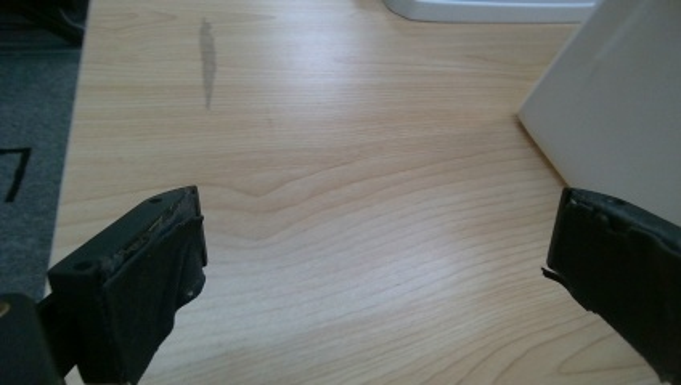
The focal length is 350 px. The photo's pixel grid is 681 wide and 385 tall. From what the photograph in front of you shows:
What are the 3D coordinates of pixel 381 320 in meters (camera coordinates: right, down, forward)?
(0.018, 0.058, 0.158)

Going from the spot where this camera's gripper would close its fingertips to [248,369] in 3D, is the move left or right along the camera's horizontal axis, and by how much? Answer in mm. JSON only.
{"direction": "left", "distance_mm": 46}

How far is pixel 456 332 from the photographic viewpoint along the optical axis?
0.16 m

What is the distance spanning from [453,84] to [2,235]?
91.5cm

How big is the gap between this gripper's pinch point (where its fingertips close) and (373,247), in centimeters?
6.7

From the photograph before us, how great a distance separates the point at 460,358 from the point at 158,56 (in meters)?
0.24

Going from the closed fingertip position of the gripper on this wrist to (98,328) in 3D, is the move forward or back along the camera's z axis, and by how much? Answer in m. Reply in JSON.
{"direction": "back", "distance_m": 0.056}

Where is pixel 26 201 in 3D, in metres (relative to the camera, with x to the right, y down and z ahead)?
(-0.687, 0.019, 0.756)

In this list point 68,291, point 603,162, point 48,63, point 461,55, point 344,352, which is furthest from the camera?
point 48,63

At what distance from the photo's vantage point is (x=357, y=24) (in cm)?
28.3

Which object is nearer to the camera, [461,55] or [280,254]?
[280,254]

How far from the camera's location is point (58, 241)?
0.493 feet

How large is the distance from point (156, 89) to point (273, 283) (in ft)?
0.46

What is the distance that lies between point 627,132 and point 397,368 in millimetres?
170

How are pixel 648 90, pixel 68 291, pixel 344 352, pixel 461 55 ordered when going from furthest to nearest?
pixel 461 55 → pixel 648 90 → pixel 344 352 → pixel 68 291

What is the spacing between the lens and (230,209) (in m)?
0.17

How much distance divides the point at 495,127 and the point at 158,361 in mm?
238

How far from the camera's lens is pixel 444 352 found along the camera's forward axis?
0.15 metres

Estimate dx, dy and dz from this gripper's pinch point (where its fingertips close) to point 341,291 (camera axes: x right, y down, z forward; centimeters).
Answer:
(-0.9, 3.8, 4.8)

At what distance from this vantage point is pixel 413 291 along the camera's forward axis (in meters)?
0.17

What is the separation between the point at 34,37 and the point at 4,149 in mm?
412

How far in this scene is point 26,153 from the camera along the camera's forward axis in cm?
81.8

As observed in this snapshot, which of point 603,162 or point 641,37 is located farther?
point 603,162

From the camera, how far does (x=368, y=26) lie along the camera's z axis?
0.932 ft

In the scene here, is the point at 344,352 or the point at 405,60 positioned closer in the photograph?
the point at 344,352

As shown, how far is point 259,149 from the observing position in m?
0.20

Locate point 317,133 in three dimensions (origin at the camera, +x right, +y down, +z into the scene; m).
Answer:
(-0.014, -0.036, 0.211)
